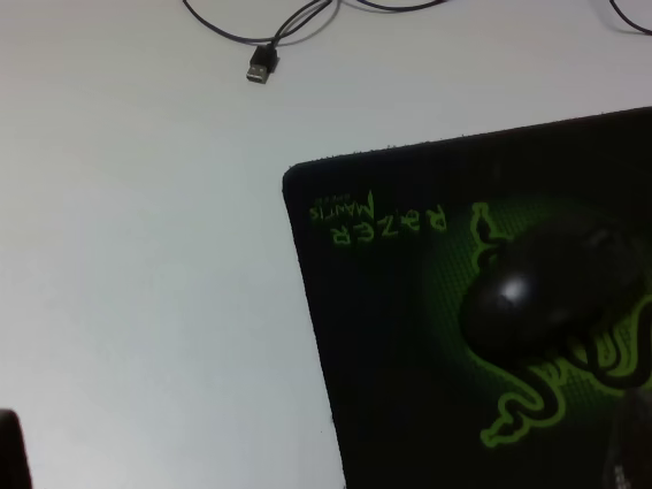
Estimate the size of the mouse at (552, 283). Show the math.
Physical span ~ 10.9 cm
Endpoints: (462, 334), (631, 240)
Span in pixels = sqrt((631 - 462)**2 + (334 - 240)**2) = 193 px
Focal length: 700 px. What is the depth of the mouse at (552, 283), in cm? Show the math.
Distance from the camera = focal length * physical span / span in pixels = 700 * 10.9 / 193 = 39.5 cm
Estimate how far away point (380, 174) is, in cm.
44.5
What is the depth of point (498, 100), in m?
0.478
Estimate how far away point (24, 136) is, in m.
0.472
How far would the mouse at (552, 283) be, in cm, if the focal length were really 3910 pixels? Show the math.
Distance from the camera = focal length * physical span / span in pixels = 3910 * 10.9 / 193 = 220.8 cm
